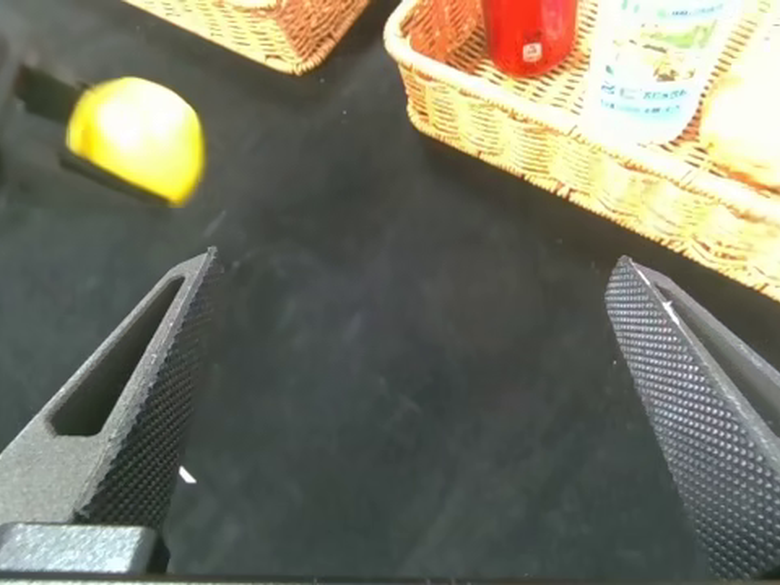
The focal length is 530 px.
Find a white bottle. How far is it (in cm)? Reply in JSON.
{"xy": [660, 41], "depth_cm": 23.5}
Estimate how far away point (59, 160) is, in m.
0.242
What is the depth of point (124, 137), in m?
0.249
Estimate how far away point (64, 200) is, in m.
0.248
